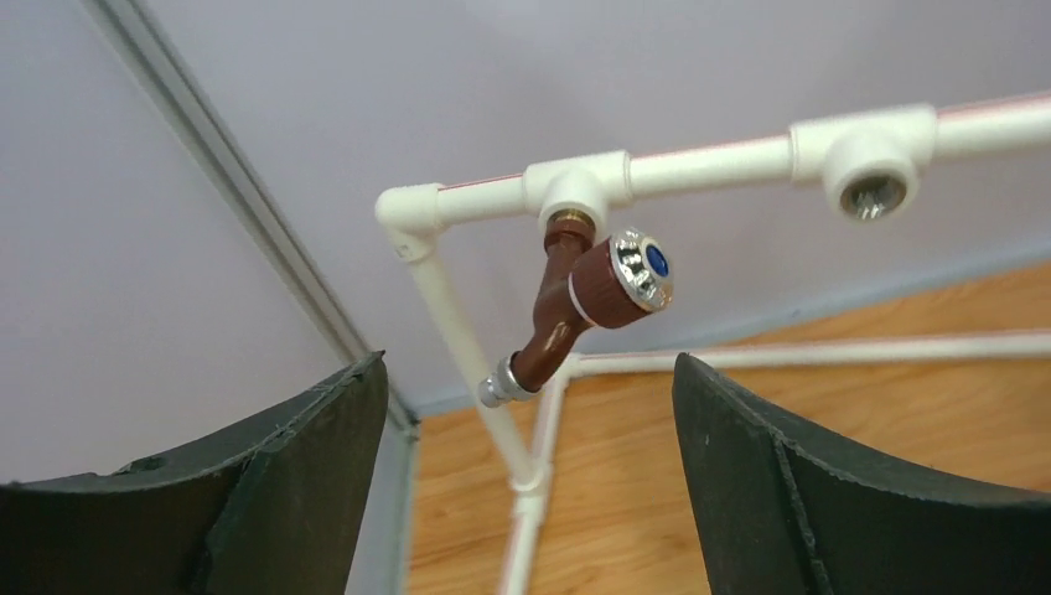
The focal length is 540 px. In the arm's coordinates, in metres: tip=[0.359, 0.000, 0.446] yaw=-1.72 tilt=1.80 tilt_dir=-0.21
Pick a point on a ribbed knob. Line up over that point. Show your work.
Ribbed knob: pixel (622, 285)
Going straight down, the gripper lands: below the picture
Offset right in the picture ≈ 0.029 m
Offset up in the picture ≈ 0.055 m
Picture right, in the arm's axes = (cos(yaw), sin(yaw)) = (cos(-1.72), sin(-1.72)) = (-0.149, -0.989)
Picture up, in the arm's axes = (-sin(yaw), cos(yaw)) = (0.989, -0.149)
Move = offset right · picture right + offset up · picture up = 0.029 · (-0.149, -0.989) + 0.055 · (0.989, -0.149) = (0.050, -0.037) m
New position = tip + move = (0.359, 0.000) + (0.050, -0.037) = (0.409, -0.037) m
Length of the move = √(0.050² + (-0.037)²) = 0.062 m
Lined up already (within 0.02 m)? 0.062 ≥ 0.02, so no
